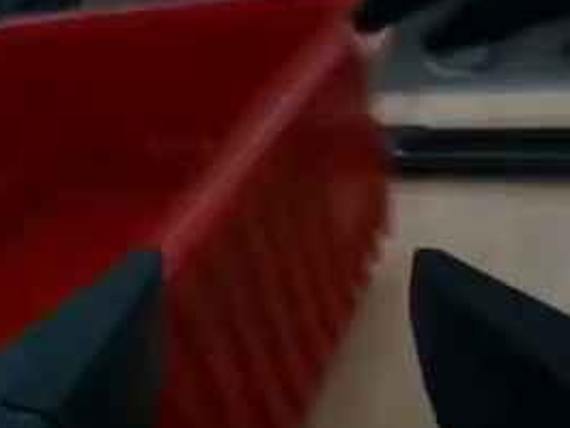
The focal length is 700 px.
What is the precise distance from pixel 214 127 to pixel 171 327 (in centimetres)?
36.6

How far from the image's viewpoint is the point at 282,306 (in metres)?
0.424

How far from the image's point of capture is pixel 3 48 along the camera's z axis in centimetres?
68.2

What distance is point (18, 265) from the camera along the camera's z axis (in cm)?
65.8

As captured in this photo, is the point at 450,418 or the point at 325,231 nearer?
the point at 450,418

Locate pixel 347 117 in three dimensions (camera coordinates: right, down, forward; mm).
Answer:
(43, -69, 492)

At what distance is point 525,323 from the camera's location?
8.2 centimetres

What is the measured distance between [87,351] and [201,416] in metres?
0.285

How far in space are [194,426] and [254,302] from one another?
77mm

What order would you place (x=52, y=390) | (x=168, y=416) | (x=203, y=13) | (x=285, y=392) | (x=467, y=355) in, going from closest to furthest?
(x=52, y=390) < (x=467, y=355) < (x=168, y=416) < (x=285, y=392) < (x=203, y=13)

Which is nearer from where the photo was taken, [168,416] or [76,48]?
[168,416]

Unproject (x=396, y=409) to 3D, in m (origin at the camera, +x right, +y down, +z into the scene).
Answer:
(0.076, 0.134, 0.498)

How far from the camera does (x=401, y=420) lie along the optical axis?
489 millimetres

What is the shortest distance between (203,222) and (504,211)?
0.410m

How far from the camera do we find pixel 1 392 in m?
0.062

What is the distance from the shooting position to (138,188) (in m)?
0.725

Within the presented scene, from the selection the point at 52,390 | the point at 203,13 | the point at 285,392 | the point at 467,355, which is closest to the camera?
the point at 52,390

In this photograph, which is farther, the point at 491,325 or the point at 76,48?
the point at 76,48

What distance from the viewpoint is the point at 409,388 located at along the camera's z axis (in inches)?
20.02

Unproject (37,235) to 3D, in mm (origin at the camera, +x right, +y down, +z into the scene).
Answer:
(-252, 22, 694)

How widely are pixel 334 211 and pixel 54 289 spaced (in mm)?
280

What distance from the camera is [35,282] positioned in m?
0.629
